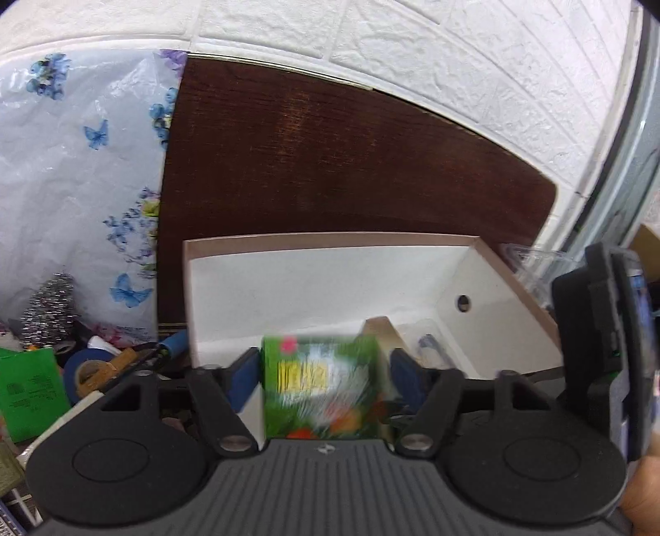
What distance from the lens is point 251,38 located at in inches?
6.12

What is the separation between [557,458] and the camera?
43 mm

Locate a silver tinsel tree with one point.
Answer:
(50, 309)

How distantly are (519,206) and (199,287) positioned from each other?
0.367 meters

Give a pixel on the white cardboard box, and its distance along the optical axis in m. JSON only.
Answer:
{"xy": [314, 285], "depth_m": 0.262}

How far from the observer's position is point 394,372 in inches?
4.94

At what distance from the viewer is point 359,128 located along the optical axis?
0.653 feet

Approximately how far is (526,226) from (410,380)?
360 millimetres

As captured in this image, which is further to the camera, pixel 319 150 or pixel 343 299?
pixel 343 299

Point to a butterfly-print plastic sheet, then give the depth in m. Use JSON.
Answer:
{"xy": [83, 165], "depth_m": 0.138}

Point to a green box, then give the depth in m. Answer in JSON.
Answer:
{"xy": [324, 388], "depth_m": 0.125}

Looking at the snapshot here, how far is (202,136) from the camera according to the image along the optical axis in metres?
0.164

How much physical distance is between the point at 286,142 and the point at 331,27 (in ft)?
0.327

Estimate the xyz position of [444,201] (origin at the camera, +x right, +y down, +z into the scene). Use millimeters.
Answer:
(115, -75, 272)

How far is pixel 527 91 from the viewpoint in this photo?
0.847 feet

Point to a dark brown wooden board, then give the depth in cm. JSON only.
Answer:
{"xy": [330, 165], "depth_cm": 21.1}

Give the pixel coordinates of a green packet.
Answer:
[29, 392]

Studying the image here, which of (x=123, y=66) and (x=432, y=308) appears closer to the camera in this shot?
(x=123, y=66)

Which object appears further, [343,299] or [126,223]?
[343,299]

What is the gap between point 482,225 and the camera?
1.031 ft

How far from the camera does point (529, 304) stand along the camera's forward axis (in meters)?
0.256

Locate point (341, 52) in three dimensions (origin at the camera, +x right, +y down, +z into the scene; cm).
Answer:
(1.3, -17.1, 18.5)

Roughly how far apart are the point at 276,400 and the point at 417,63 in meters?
0.271
